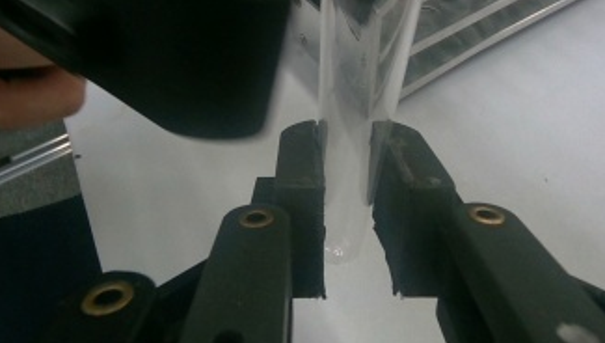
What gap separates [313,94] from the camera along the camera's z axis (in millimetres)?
256

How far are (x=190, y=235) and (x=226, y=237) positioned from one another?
0.483 feet

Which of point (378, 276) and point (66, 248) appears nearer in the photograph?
point (378, 276)

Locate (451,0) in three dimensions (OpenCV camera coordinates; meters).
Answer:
(0.082, -0.094, 0.216)

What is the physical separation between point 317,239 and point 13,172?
1.33 metres

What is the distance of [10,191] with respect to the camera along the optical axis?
111.5 centimetres

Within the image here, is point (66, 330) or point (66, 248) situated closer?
point (66, 330)

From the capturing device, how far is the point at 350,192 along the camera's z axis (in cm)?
9.0

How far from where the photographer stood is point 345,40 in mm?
67

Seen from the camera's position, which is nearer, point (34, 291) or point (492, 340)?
point (492, 340)

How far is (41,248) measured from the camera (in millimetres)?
272

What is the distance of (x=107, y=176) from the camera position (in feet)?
0.78

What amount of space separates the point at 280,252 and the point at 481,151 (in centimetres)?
18.0

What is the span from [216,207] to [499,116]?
16.5 cm

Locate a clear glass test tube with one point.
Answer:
(362, 77)

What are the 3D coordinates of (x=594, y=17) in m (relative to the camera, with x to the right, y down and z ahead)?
(0.198, -0.104, 0.262)

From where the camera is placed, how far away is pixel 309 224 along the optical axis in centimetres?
7.9

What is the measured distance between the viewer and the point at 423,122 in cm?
22.9
